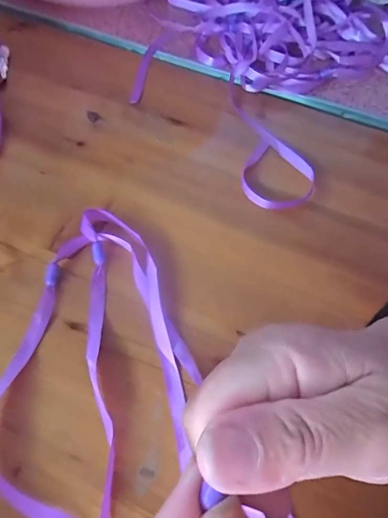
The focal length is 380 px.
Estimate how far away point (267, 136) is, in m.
0.347
